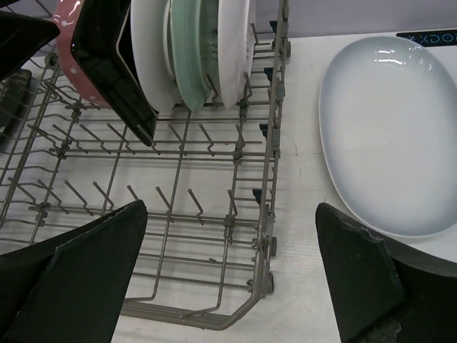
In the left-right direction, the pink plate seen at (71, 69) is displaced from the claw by eighteen centimetres to the left.
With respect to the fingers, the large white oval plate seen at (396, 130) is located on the right.
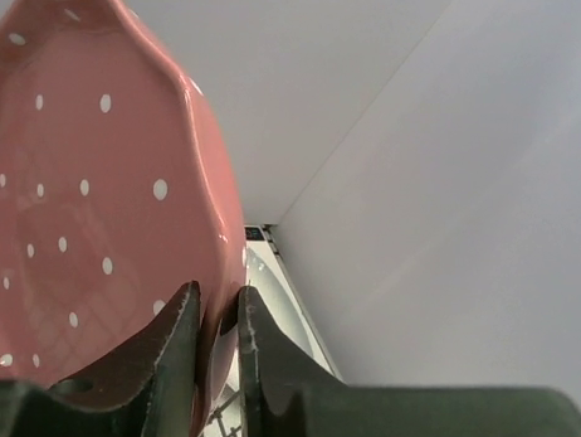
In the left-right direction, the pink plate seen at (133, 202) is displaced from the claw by three centimetres to the left.
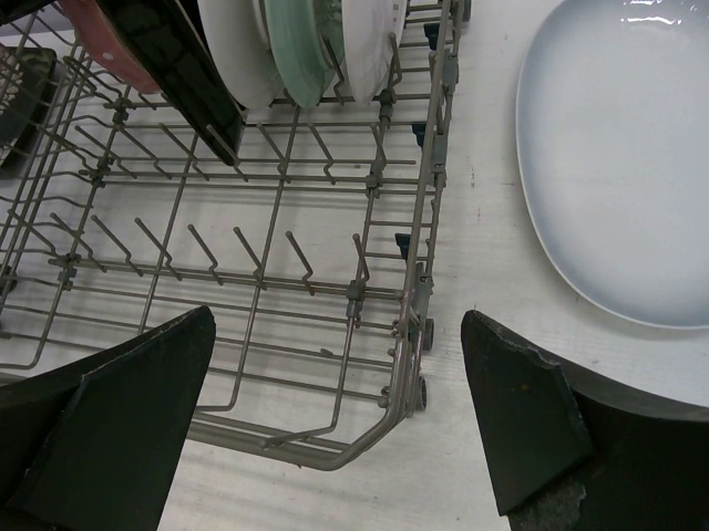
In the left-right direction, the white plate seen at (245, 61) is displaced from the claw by eight centimetres to the left.
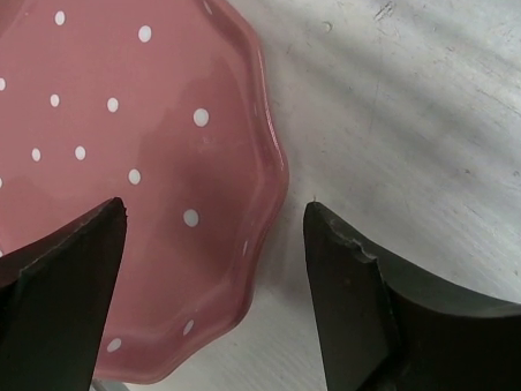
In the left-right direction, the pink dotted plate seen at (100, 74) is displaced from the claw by five centimetres to the left.
